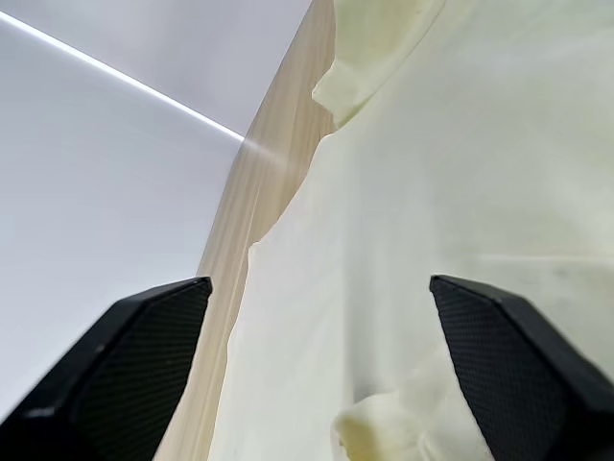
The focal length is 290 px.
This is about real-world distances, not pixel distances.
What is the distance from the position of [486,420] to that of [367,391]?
0.090 m

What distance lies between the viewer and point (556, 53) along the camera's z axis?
0.142 metres

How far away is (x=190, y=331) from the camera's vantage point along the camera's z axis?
0.086m

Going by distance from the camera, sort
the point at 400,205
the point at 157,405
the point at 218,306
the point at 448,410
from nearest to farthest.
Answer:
the point at 157,405 < the point at 448,410 < the point at 400,205 < the point at 218,306

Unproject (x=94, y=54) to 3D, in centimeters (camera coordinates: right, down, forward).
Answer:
(-61.0, -55.0, 81.1)

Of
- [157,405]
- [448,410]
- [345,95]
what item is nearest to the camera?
[157,405]

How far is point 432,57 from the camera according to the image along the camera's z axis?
22.2cm

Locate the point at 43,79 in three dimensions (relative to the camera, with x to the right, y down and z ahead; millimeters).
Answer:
(-681, -434, 726)

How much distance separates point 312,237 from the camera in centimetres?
28.1

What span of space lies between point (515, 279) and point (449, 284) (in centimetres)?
5.5

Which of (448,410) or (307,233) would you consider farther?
(307,233)

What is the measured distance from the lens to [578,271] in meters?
0.104

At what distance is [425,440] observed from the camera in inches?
4.59

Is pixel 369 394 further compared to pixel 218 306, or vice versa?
pixel 218 306

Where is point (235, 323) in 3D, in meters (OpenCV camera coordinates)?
(-0.099, 0.096, 0.379)

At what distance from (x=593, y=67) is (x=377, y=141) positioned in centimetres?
13.7

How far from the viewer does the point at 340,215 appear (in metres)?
0.249

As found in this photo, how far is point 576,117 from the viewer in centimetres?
12.4

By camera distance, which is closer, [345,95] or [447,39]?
[447,39]

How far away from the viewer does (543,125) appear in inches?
5.30

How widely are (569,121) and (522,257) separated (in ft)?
0.211

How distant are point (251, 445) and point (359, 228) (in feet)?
0.637

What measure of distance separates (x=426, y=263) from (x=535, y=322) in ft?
0.322
